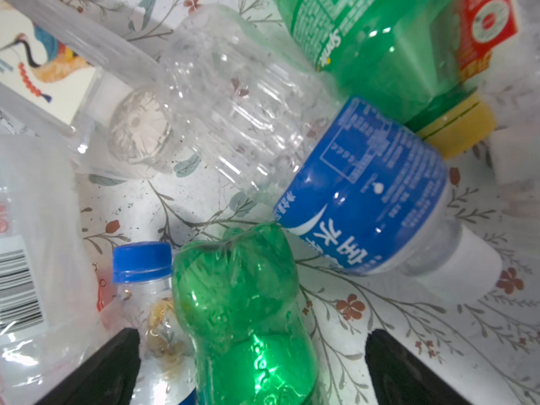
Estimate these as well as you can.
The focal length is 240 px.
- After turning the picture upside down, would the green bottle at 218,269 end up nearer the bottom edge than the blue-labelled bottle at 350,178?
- No.
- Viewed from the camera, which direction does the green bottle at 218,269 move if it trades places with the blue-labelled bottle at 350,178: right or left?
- Right.
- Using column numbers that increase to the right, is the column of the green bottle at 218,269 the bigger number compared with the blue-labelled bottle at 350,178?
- No.
